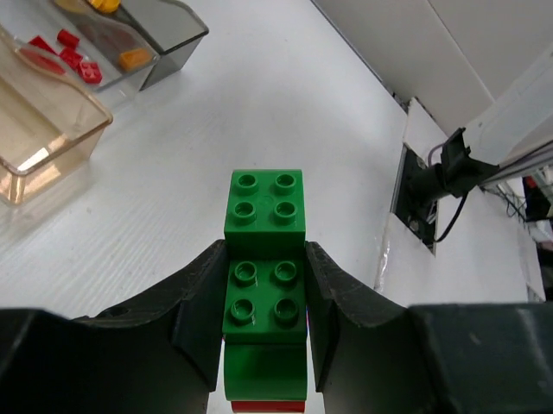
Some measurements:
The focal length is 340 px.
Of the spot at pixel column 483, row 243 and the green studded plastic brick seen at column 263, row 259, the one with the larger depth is the spot at pixel column 483, row 243.
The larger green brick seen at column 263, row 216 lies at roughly 5.3 inches from the camera.
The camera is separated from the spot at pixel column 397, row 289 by 19.9 inches.
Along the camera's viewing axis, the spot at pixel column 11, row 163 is 10.1 inches out.
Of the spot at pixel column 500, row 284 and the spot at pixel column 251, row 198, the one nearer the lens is the spot at pixel column 251, row 198.
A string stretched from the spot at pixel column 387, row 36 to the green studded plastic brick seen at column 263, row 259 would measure 29.9 inches.
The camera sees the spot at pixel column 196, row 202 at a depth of 13.7 inches.
